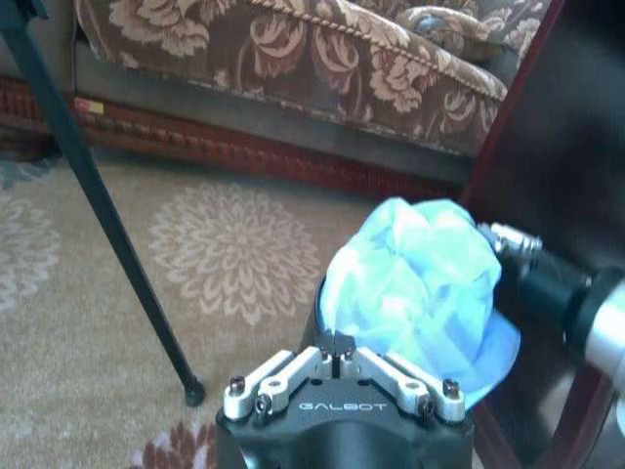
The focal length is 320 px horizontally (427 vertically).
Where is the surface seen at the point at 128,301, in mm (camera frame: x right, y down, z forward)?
(-375, 95, 629)

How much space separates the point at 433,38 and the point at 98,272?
113.9 cm

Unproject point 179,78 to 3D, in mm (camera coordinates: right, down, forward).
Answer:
(-313, -270, 718)

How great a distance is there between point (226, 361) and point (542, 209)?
654 mm

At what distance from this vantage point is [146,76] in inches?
29.82

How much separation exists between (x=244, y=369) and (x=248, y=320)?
101 millimetres

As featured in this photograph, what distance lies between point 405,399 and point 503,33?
1.48 m

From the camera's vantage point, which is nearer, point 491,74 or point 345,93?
point 345,93

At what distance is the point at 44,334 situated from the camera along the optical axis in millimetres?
535

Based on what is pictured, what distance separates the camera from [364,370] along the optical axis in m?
0.15

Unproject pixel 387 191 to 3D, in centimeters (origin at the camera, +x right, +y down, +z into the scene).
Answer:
(25.2, -12.5, 115.1)

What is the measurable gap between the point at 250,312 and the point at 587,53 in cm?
75.1

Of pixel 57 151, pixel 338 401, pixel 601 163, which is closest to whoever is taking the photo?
pixel 338 401

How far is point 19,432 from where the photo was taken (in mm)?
443

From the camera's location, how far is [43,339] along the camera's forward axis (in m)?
0.53

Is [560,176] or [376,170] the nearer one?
[560,176]

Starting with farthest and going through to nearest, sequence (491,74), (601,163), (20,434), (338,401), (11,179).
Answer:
1. (491,74)
2. (11,179)
3. (601,163)
4. (20,434)
5. (338,401)

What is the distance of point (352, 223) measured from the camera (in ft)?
3.70

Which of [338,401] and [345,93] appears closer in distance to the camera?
[338,401]

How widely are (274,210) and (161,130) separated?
1.189ft

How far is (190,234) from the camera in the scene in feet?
2.66

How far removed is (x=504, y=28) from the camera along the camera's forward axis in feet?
4.24

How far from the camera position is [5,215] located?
2.157 feet
